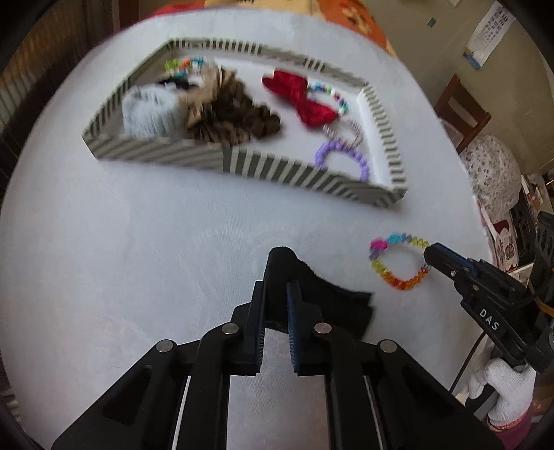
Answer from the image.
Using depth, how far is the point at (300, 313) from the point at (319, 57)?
Straight line: 41.1 cm.
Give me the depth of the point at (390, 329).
Roughly 18.1 cm.
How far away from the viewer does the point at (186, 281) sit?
Somewhere near 14.8 cm.
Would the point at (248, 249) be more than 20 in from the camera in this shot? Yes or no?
No
